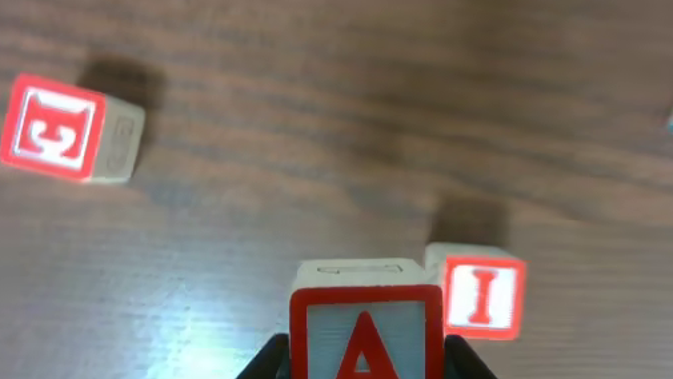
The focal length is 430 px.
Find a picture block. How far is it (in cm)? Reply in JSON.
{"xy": [365, 324], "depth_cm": 8.0}
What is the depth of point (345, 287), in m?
0.080
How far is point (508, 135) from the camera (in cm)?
18.3
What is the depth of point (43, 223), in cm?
17.0
